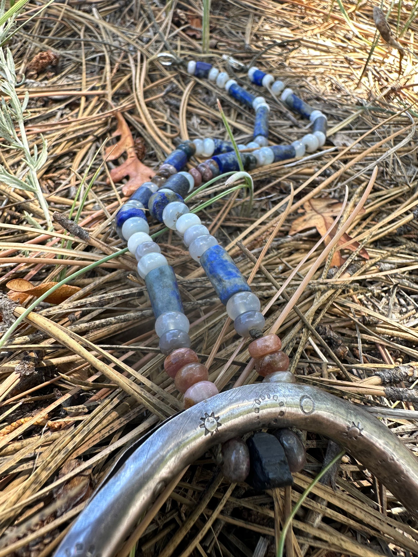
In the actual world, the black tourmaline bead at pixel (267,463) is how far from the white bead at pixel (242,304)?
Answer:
About 3.6 cm.
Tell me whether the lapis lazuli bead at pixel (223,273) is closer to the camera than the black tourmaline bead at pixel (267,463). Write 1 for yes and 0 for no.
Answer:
0
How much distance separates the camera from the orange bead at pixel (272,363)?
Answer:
About 10.2 cm.
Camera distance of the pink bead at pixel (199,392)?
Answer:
About 9.7 cm.
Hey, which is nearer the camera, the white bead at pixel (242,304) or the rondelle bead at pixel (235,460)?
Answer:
The rondelle bead.
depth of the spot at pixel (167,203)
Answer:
About 13.5 cm.
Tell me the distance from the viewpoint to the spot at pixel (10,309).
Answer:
About 10.7 cm.
